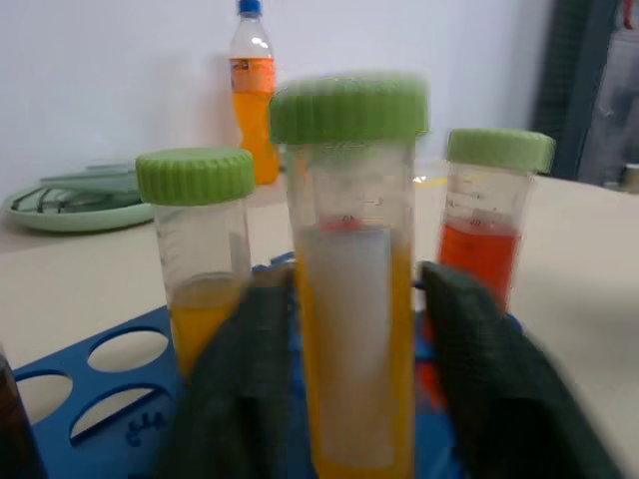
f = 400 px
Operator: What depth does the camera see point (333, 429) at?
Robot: roughly 3.9in
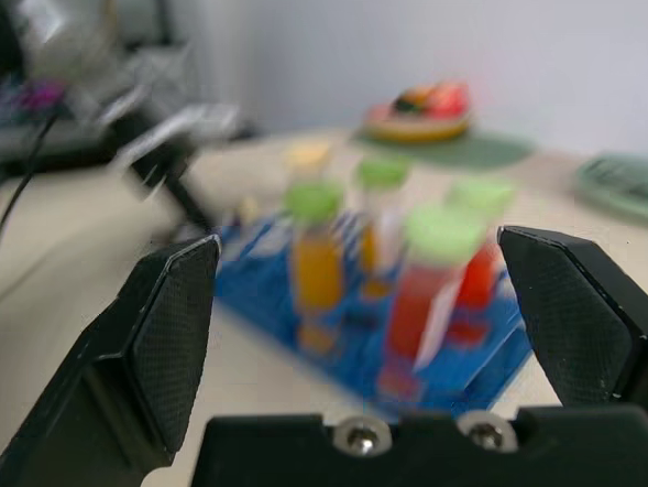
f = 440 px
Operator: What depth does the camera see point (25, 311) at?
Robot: roughly 14.3in
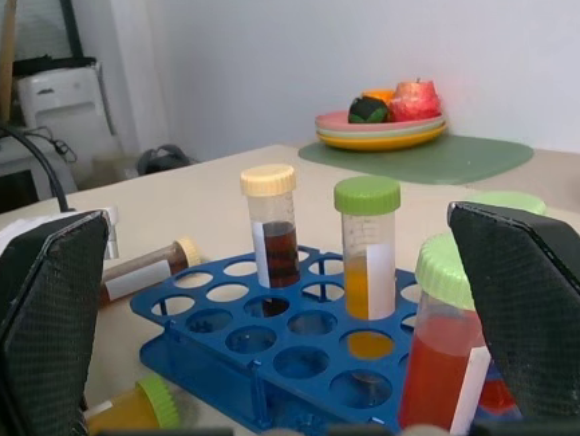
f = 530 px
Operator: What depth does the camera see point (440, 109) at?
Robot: roughly 34.9in
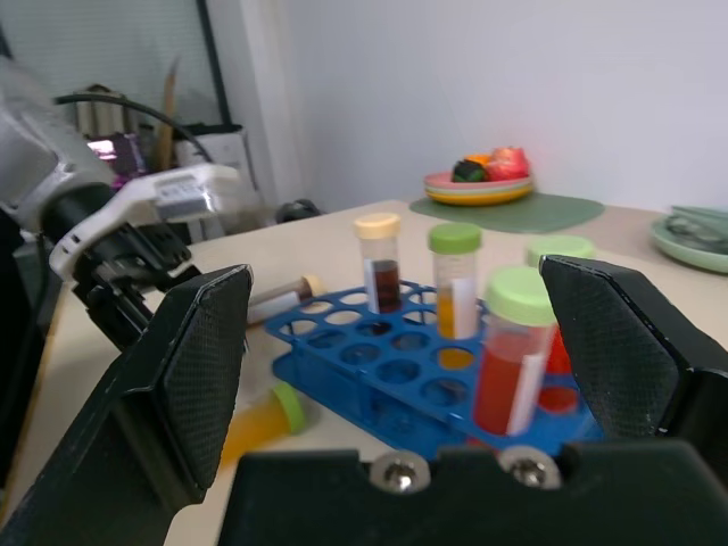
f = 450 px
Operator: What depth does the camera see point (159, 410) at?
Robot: roughly 2.4in
